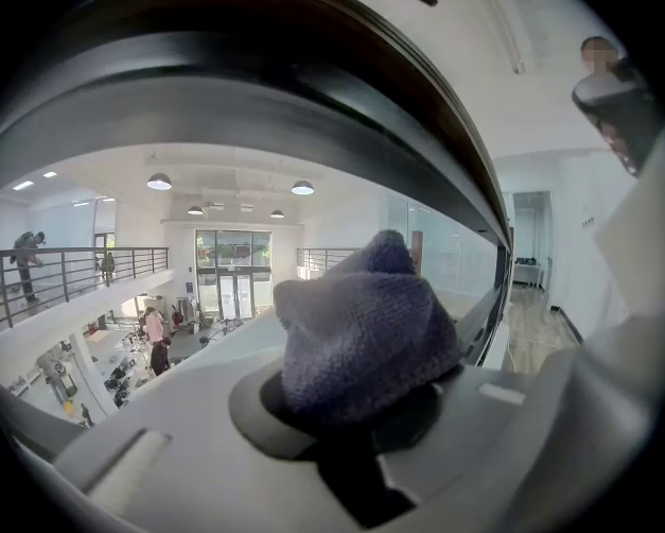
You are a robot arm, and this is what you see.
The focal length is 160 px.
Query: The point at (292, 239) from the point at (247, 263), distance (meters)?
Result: About 1.86 m.
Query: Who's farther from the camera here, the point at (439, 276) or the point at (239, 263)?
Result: The point at (239, 263).
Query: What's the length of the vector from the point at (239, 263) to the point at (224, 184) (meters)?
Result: About 2.67 m.
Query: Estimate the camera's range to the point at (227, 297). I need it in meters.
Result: About 5.03 m.
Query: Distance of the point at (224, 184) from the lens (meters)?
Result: About 3.64 m.
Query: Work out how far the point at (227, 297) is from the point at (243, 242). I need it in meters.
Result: About 2.05 m.
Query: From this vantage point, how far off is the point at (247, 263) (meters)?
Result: About 5.31 m.
